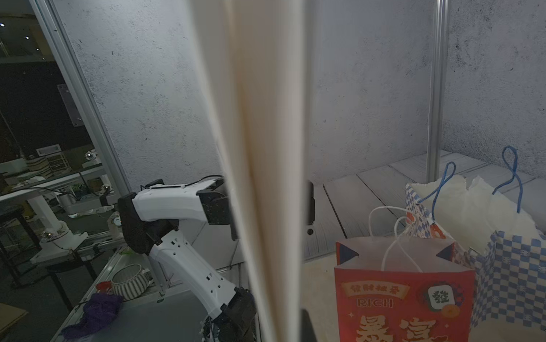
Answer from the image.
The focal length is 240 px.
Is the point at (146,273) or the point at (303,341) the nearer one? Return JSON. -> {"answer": "point at (303,341)"}
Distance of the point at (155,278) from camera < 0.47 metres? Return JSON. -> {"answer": false}
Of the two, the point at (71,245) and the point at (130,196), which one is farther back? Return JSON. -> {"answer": "point at (71,245)"}
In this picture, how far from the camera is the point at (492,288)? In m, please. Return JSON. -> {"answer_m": 0.400}
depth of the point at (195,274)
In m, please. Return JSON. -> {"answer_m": 0.505}
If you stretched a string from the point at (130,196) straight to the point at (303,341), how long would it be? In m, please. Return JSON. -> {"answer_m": 0.511}
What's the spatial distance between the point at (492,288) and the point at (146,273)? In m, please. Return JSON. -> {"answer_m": 0.902}
